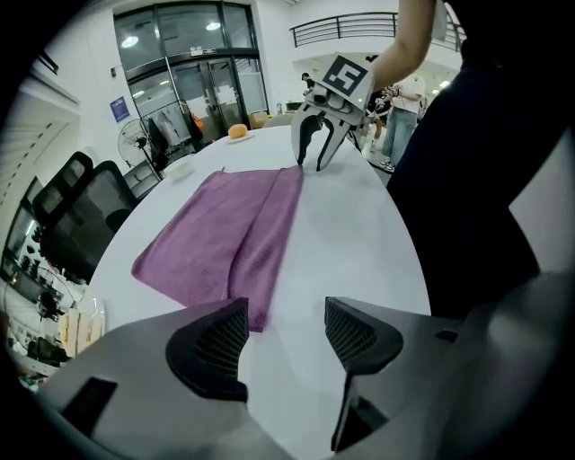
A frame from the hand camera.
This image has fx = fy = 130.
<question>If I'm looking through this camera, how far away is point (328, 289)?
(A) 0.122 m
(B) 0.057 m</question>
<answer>A</answer>
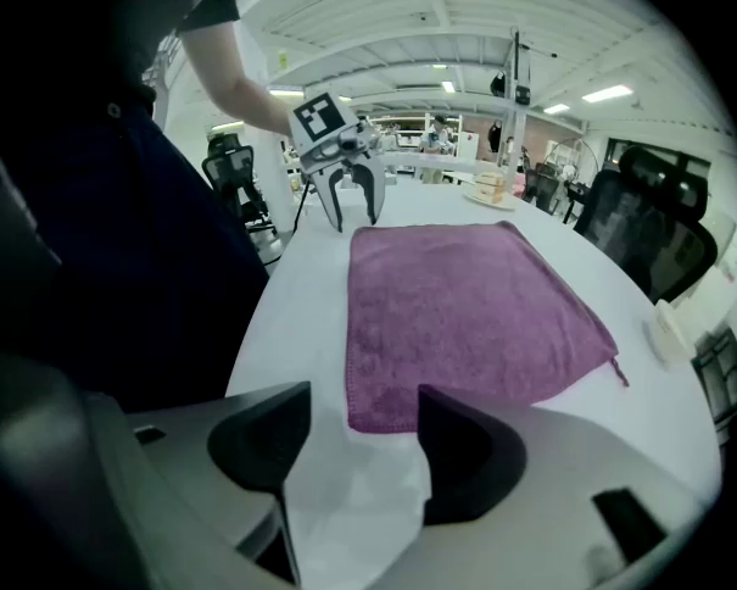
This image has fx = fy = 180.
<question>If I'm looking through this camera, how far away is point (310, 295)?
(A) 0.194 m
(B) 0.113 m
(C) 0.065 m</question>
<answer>A</answer>
